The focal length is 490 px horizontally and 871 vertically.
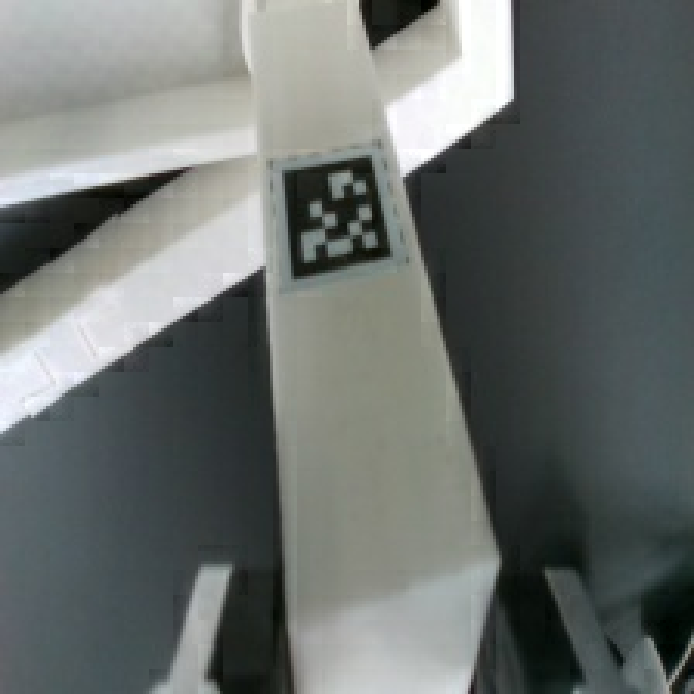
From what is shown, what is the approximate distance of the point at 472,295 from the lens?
28.1 centimetres

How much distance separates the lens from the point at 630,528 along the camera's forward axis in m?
0.41

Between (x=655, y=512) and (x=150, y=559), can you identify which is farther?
(x=655, y=512)

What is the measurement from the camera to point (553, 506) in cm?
37.6

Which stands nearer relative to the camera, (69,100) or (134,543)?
(69,100)

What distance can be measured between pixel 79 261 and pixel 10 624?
0.18 metres

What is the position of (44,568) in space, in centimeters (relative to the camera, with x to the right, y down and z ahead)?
(-18.7, 7.8, 29.9)

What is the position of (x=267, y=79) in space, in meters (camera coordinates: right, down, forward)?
(-0.020, -0.036, 0.118)

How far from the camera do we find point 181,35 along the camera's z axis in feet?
0.64

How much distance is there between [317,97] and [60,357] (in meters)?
0.15

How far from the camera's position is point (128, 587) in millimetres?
320

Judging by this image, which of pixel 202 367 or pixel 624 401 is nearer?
pixel 202 367

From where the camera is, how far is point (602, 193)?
0.888ft

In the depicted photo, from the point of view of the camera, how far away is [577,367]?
0.32 m

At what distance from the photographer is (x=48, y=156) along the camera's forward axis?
181 millimetres

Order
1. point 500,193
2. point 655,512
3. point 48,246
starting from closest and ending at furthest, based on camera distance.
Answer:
point 48,246, point 500,193, point 655,512

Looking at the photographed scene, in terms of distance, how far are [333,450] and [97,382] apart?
0.718ft

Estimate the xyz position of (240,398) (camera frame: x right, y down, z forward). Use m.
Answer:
(-0.063, 0.018, 0.277)

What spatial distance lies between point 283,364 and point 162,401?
205 mm

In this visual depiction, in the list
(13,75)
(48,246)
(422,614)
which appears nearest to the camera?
(422,614)

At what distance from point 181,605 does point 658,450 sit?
0.36 metres

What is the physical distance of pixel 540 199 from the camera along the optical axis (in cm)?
26.4

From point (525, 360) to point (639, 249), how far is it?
0.244ft
